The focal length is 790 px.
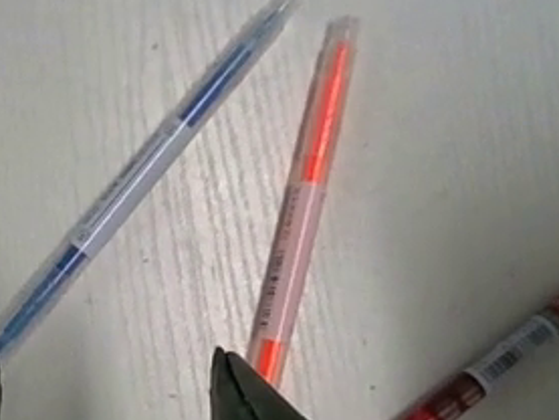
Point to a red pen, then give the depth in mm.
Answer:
(495, 366), 250 mm

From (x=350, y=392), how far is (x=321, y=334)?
2.0 centimetres

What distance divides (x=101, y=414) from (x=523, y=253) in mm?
141

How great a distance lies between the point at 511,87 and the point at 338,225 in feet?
0.237

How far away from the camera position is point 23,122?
0.751ft

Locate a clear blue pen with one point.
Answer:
(136,180)

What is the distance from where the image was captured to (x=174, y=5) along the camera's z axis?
245 millimetres

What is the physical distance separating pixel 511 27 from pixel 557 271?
0.079 metres

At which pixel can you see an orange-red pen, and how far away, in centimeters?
(301,200), 24.1 centimeters

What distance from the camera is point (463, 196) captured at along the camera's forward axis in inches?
10.32

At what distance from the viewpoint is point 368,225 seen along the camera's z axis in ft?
0.830

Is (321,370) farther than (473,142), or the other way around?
(473,142)

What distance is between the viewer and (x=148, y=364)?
0.230 metres

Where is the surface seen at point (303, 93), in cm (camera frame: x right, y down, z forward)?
(0.6, -3.5, 25.3)

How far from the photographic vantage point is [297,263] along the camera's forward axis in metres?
0.238

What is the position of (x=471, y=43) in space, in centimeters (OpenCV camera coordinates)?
(5.9, -5.2, 26.9)

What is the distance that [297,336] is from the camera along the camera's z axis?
9.57 inches

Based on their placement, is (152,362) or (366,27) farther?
(366,27)

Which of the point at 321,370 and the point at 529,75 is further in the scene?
the point at 529,75

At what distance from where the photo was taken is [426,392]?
251 millimetres
